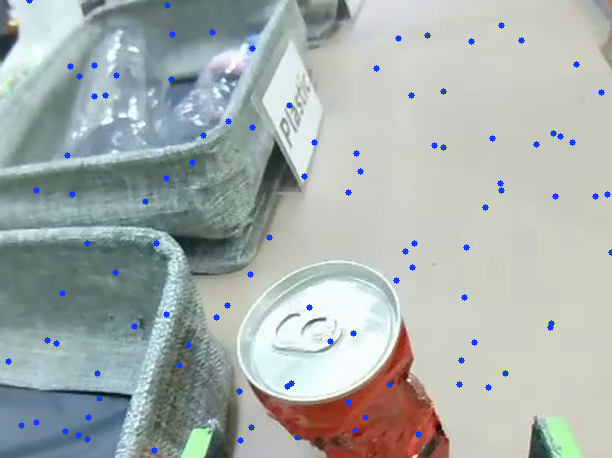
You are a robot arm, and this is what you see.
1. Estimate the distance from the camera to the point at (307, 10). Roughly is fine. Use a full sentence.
The point at (307, 10) lies at roughly 59 cm from the camera.
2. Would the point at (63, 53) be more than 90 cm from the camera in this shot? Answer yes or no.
No.
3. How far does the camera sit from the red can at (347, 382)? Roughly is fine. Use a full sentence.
As far as I can tell, the red can at (347, 382) is 15 cm from the camera.
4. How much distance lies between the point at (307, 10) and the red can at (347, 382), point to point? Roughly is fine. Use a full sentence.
The direct distance between the point at (307, 10) and the red can at (347, 382) works out to 53 cm.
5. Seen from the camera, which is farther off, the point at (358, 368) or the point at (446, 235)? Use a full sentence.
Comparing how far the point at (358, 368) and the point at (446, 235) are from the camera, the farther is the point at (446, 235).
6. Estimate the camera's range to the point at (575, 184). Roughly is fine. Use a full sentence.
The distance between the lens and the point at (575, 184) is 39 cm.
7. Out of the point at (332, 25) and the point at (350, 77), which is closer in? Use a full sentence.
In this photo, of the point at (332, 25) and the point at (350, 77), the one closer to the camera is the point at (350, 77).
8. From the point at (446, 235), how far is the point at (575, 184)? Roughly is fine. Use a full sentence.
The segment joining the point at (446, 235) and the point at (575, 184) has a length of 12 cm.
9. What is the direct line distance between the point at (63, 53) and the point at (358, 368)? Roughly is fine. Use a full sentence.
The direct distance between the point at (63, 53) and the point at (358, 368) works out to 46 cm.
